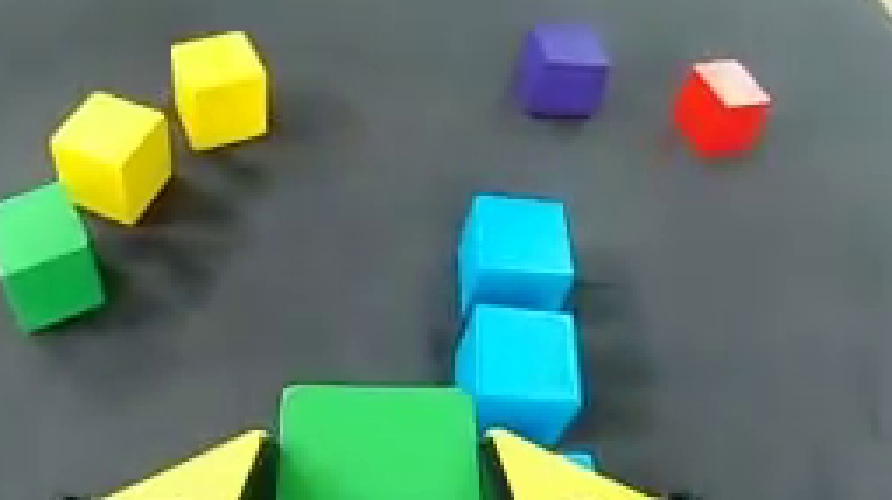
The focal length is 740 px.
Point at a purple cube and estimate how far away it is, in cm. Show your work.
Position in the image: (564, 57)
Edge pixels: (564, 26), (564, 117)
Apparent span = 117 - 26 = 91 px
Actual span ≈ 3.9 cm
Distance = focal length · actual span / apparent span = 740 · 3.9 / 91 = 31.7 cm
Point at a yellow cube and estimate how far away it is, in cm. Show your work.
Position in the image: (222, 92)
Edge pixels: (210, 36), (234, 142)
Apparent span = √((234 - 210)² + (142 - 36)²) = 109 px
Actual span ≈ 4.2 cm
Distance = focal length · actual span / apparent span = 740 · 4.2 / 109 = 28.5 cm
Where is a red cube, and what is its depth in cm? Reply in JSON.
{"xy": [718, 103], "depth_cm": 30.0}
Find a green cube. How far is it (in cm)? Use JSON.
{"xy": [36, 236], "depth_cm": 20.1}
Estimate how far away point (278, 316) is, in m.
0.229
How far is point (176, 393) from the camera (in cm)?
20.4
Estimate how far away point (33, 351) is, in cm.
20.5
